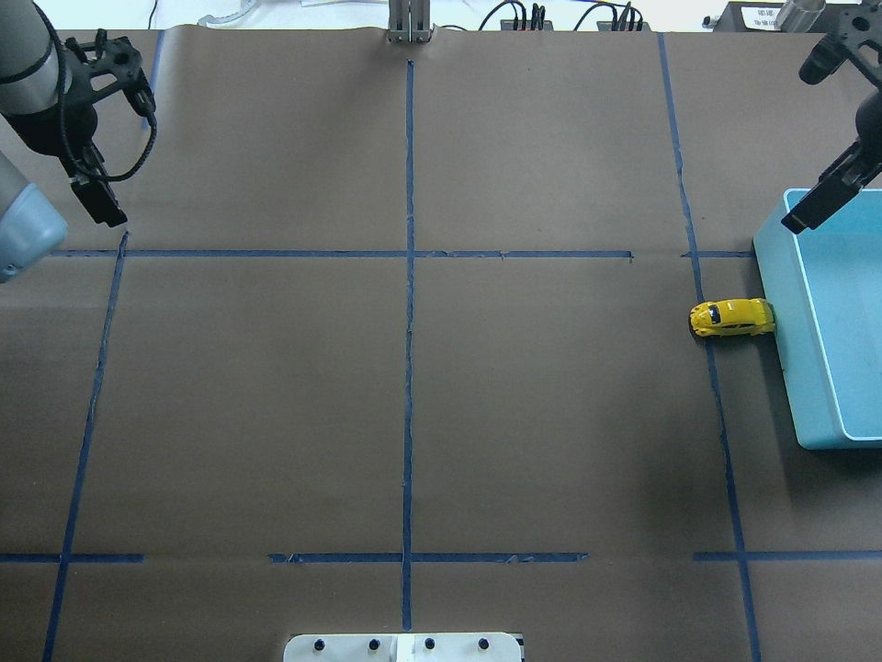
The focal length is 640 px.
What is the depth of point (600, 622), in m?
0.733
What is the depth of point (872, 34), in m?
0.515
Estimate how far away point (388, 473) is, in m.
0.791
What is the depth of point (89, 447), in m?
0.797
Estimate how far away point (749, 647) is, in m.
0.728
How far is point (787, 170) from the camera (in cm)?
94.8
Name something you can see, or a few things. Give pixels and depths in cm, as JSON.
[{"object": "aluminium frame post", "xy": [409, 21], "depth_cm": 99.3}]
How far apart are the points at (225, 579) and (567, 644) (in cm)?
39.8
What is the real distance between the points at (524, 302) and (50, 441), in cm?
62.9
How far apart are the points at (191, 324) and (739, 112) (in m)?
0.866
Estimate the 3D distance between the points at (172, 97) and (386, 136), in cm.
33.5
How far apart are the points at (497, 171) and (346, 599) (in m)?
0.613
